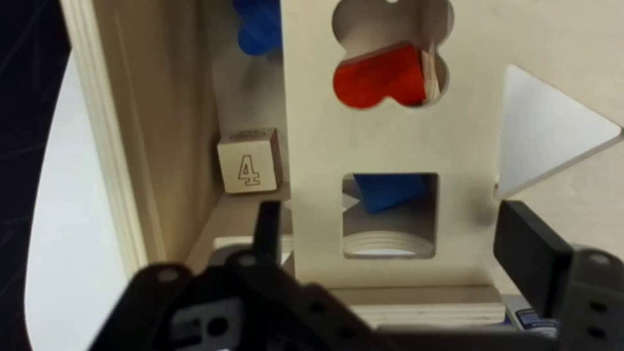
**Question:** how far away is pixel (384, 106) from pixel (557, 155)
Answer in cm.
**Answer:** 18.8

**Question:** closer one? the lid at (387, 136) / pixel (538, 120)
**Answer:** lid at (387, 136)

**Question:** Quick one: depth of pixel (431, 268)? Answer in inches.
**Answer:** 7.2

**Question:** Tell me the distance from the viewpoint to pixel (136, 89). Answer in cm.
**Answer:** 16.4

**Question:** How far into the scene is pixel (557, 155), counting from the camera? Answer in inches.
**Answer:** 11.8

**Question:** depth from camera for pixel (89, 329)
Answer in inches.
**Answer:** 14.0

